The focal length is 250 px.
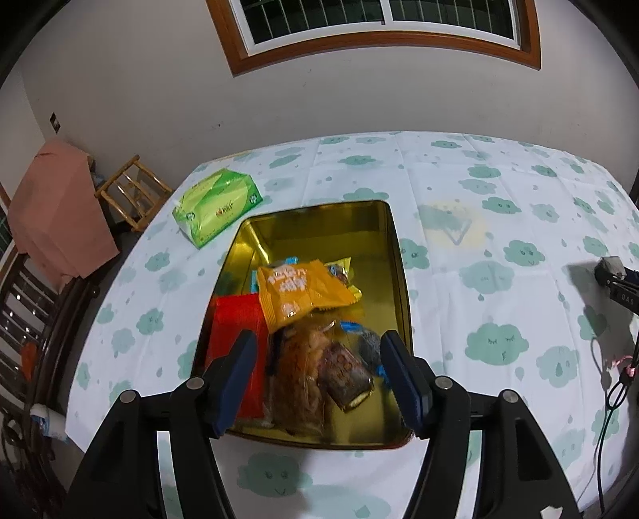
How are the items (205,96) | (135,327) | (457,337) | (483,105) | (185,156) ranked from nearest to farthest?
(457,337) → (135,327) → (483,105) → (205,96) → (185,156)

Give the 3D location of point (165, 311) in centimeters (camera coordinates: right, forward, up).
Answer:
(-21.2, 29.2, -5.5)

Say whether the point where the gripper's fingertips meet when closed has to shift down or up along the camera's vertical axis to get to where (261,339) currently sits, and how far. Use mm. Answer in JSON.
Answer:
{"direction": "down", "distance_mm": 20}

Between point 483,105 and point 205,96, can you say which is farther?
point 205,96

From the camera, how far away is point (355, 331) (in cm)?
19.2

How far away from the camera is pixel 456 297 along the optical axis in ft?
0.720

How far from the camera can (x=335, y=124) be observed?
1.035 meters

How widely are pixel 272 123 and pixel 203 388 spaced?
1279 millimetres

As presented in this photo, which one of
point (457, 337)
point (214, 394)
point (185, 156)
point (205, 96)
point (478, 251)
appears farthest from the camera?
point (185, 156)

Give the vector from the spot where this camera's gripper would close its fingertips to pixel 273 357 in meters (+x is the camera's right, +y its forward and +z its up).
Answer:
(-0.037, 0.063, -0.036)

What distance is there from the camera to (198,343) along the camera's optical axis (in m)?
0.191

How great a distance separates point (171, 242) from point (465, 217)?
18.80 inches

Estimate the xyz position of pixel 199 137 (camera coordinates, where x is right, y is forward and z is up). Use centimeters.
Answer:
(-68.5, 113.9, 76.7)

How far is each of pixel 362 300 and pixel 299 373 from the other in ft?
0.340

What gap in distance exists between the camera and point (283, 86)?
0.906 m

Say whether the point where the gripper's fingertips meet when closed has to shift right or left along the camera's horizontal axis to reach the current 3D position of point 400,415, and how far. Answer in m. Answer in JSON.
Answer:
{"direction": "right", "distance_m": 0.066}

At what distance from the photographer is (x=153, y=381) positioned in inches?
8.96

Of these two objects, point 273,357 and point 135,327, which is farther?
point 135,327

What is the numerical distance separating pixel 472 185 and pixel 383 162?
0.161 m

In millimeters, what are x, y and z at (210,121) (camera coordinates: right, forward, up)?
(-590, 1066, 817)

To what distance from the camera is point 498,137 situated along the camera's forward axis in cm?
87.5

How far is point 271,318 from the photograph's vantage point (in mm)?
194

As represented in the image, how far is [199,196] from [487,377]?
0.431 meters

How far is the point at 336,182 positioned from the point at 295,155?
0.546ft

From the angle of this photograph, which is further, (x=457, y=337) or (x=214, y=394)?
(x=457, y=337)

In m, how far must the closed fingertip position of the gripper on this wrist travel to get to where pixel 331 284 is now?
0.097

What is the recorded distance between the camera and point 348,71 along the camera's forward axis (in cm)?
81.9
